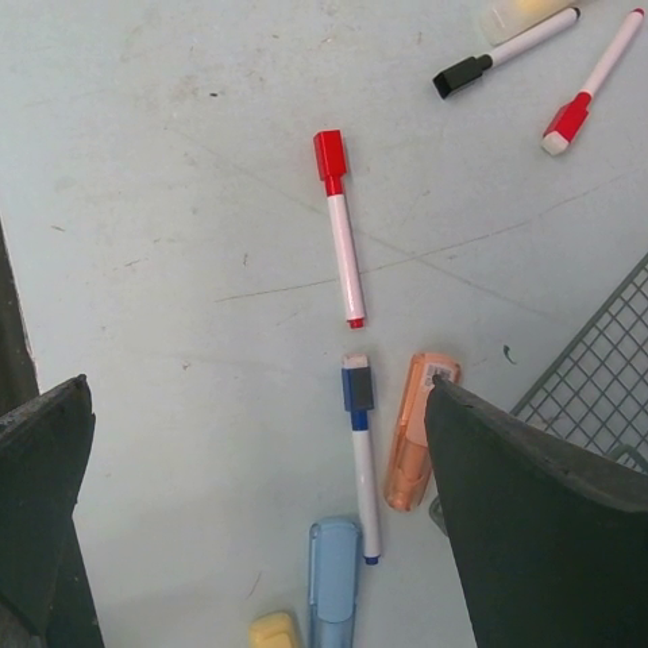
Toward the blue highlighter at (332, 587) in the image: is the orange highlighter at (408, 475) moved up or down? Answer: down
Which side of the frame must the blue highlighter at (332, 587) be shifted toward so it is in line with the gripper? Answer: left
Should the orange highlighter at (408, 475) be moved right in order to line up with the stationary gripper? Yes or no? Answer: No.
